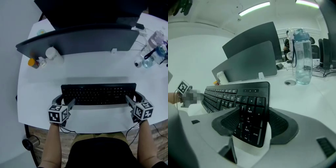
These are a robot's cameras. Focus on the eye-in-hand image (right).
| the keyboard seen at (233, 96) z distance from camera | 12.2 cm |
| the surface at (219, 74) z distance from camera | 46.1 cm |
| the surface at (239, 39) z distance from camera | 39.9 cm |
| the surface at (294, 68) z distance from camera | 24.5 cm |
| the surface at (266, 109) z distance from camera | 9.2 cm |
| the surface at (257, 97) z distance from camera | 10.4 cm |
